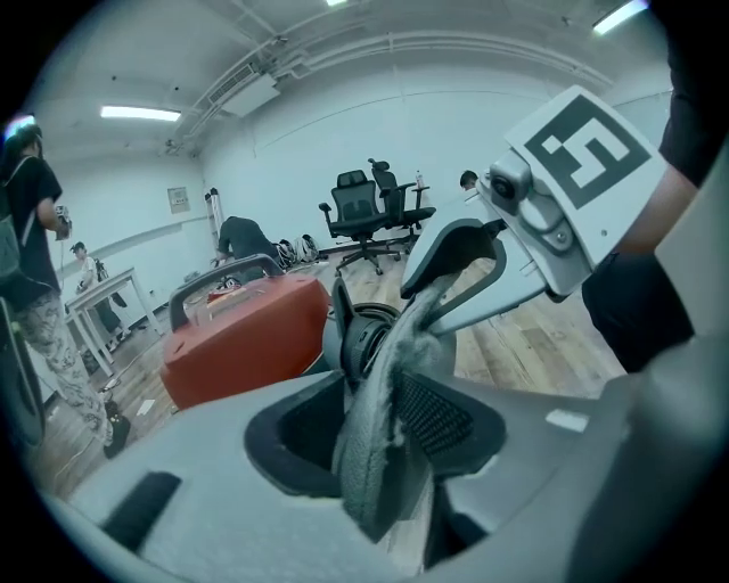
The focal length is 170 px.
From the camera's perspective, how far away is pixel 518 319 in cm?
61.9

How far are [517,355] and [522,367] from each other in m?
0.053

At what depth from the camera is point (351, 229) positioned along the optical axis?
137.3cm

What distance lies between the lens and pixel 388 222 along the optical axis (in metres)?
1.567

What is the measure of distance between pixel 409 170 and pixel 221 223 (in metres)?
3.965

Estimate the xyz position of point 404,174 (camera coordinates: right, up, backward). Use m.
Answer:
(0.475, 1.593, -2.121)

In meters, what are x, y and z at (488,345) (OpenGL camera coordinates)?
(0.442, -0.216, -0.559)

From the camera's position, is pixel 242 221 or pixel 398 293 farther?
pixel 242 221

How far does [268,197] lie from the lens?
259.7cm

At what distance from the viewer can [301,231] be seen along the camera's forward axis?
275.3cm

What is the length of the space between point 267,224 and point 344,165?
1.777 m

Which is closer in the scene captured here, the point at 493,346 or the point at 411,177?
the point at 493,346

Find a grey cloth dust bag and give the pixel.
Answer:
[383,445]

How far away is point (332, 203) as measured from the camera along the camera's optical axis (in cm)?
247.8

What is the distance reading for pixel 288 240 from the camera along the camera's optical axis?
112.77 inches

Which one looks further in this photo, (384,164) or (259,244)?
(384,164)

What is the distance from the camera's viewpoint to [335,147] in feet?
6.897

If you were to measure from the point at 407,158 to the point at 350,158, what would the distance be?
2.682 feet
